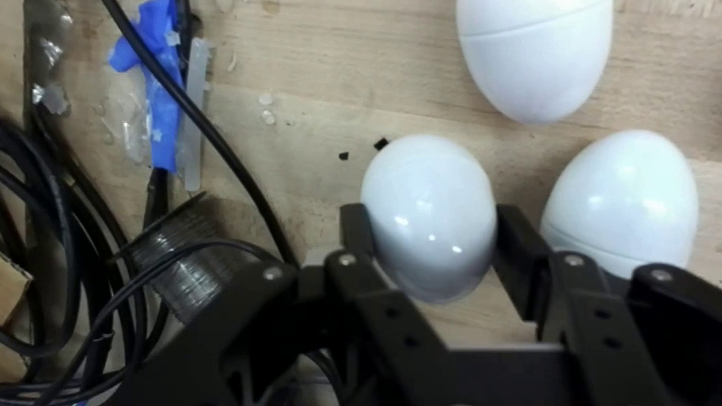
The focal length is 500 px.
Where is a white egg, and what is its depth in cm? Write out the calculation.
Pixel: (427, 189)
Edges: (410, 136), (455, 299)
Apparent size = √((455 - 410)² + (299 - 136)²) = 169 px
Real size ≈ 5.3 cm
Distance = focal length × real size / apparent size = 500 × 5.3 / 169 = 15.7 cm
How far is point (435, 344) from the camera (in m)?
0.09
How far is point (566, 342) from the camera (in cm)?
9.8
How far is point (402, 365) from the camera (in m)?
0.08
